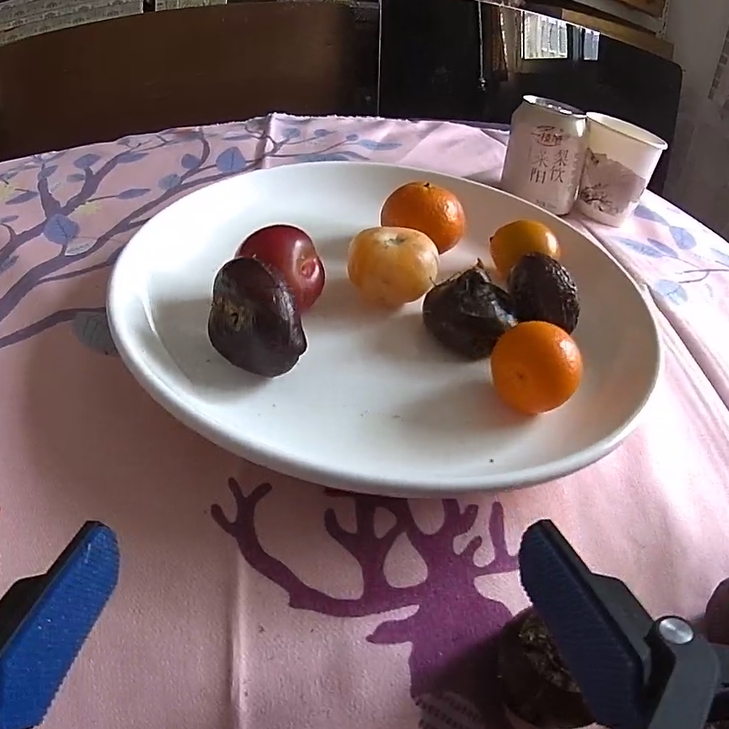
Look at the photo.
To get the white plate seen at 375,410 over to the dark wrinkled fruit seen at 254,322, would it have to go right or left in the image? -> left
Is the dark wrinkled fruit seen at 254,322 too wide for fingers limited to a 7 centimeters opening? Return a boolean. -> false
